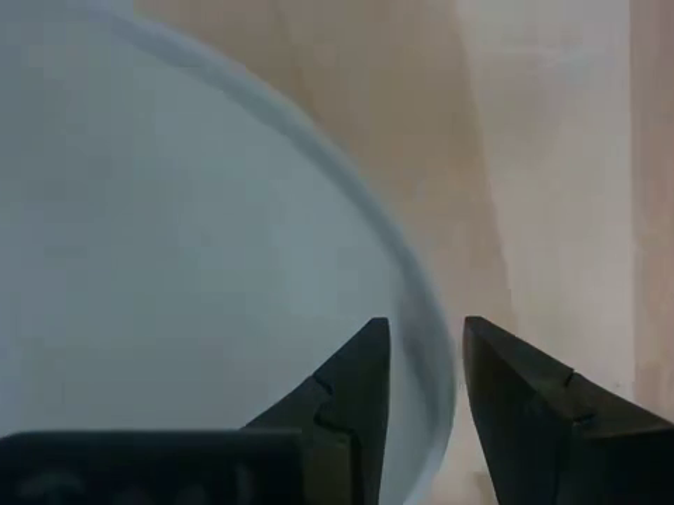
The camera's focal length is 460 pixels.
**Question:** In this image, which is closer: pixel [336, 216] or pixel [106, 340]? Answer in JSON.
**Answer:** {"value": "pixel [336, 216]"}

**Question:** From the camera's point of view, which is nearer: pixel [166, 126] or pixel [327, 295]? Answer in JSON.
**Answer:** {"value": "pixel [166, 126]"}

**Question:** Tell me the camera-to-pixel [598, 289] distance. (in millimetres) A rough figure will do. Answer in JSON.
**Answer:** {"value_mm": 155}

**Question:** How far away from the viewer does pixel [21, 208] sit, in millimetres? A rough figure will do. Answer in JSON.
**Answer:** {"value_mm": 154}

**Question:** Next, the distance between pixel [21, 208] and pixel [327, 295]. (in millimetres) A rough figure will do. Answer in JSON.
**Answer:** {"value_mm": 102}

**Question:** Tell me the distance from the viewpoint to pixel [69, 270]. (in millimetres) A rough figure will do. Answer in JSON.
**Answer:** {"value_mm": 164}

